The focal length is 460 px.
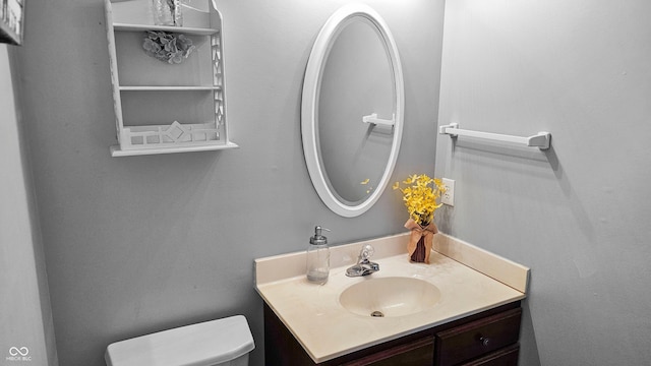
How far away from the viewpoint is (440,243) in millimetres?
1926

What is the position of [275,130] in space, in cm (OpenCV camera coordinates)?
(-17, -18, 158)

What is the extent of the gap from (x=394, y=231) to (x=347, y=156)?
404 mm

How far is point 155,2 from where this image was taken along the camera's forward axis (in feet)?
4.19

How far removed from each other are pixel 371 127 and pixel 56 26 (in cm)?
107

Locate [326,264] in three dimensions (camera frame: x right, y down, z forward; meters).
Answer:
(0.00, 0.30, 1.68)

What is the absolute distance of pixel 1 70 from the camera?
101cm

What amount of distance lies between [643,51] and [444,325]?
0.94 m

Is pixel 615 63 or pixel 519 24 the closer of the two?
pixel 615 63

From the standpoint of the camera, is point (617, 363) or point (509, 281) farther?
point (509, 281)

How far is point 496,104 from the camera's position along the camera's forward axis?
1.63 m

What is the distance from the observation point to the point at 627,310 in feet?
4.28

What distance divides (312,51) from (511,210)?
89cm

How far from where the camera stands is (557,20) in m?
1.41

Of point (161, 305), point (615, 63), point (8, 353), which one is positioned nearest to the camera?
point (8, 353)

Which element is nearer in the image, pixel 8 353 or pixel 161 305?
pixel 8 353

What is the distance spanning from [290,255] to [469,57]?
0.99 metres

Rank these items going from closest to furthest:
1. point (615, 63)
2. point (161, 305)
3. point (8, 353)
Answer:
point (8, 353), point (615, 63), point (161, 305)

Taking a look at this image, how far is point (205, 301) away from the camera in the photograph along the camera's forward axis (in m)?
1.57

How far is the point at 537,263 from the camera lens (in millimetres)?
1545

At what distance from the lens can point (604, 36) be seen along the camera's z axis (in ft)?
4.24

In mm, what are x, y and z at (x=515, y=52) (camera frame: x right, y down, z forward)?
(637, -439, 1550)

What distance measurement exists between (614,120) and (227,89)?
1.14 m
